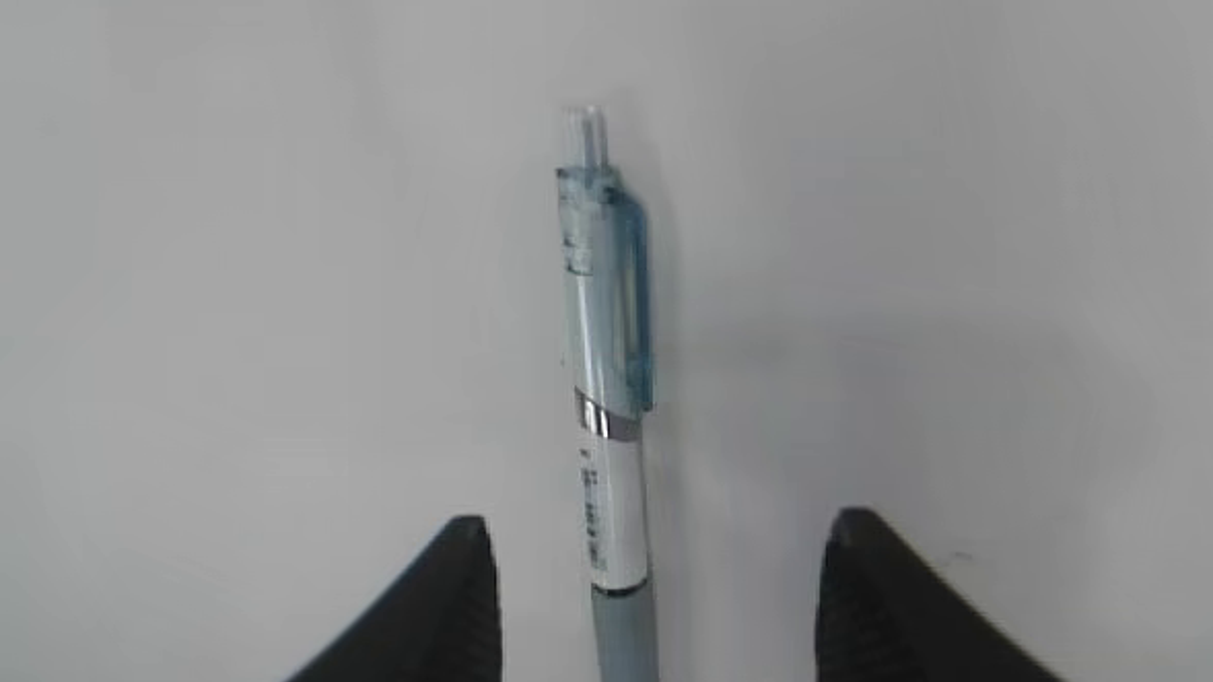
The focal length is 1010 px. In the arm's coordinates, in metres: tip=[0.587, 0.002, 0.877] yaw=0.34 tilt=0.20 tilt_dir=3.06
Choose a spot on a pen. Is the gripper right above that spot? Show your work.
Pen: at (606, 275)
Where the gripper would land: (719, 323)
Error right in the picture: about -0.021 m
Error up in the picture: about 0.010 m
Picture right, in the arm's axes = (cos(yaw), sin(yaw)) = (cos(0.34), sin(0.34)) = (0.943, 0.333)
Picture up, in the arm's axes = (-sin(yaw), cos(yaw)) = (-0.333, 0.943)
Move = error right * picture right + error up * picture up = -0.021 * (0.943, 0.333) + 0.010 * (-0.333, 0.943) = (-0.023, 0.002) m
New position = tip + move = (0.587, 0.002) + (-0.023, 0.002) = (0.564, 0.004) m
Distance to move = sqrt((-0.023)^2 + 0.002^2) = 0.023 m
Lined up (within 0.02 m)? 0.023 >= 0.02, so no
